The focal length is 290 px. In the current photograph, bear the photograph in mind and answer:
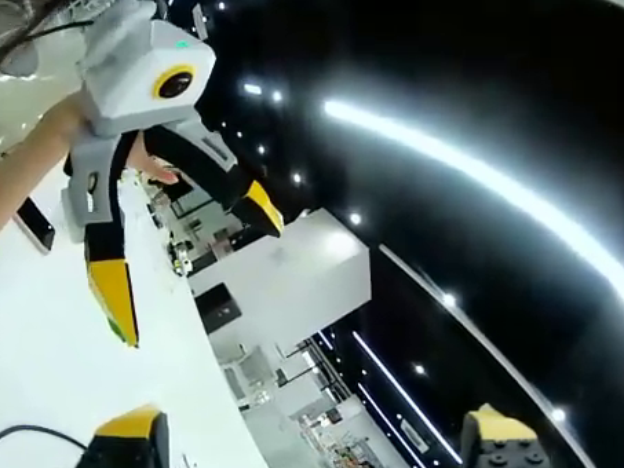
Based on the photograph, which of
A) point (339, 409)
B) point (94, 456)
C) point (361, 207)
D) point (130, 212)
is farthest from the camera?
point (339, 409)

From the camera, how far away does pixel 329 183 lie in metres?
4.315

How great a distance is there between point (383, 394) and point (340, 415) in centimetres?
99.3

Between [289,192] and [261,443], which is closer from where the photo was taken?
[261,443]

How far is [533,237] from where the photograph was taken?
199.8cm

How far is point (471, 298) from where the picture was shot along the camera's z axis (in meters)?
2.837

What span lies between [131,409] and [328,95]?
12.507ft

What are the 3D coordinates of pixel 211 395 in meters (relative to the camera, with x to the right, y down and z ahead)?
(-0.392, 0.610, 0.939)

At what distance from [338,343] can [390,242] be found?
293.9 cm

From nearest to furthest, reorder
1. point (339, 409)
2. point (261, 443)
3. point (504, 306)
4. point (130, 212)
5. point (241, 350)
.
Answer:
point (130, 212), point (261, 443), point (504, 306), point (241, 350), point (339, 409)

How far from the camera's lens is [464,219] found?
2.607m

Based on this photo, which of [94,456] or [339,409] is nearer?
[94,456]

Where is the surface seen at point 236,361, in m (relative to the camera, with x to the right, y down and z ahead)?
(-0.783, 1.284, 2.684)

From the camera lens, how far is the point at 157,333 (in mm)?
809

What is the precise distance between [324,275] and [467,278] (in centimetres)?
173.7

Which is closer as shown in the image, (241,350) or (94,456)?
(94,456)

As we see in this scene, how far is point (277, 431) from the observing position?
228.1 centimetres

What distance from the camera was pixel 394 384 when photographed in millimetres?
4694

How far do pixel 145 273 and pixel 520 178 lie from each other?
2.610m

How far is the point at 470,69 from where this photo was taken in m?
1.879

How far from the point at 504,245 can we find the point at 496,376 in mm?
1788

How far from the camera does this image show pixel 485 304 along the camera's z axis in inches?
106.14

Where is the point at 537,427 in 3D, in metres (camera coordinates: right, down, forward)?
(2.827, 2.227, 2.127)
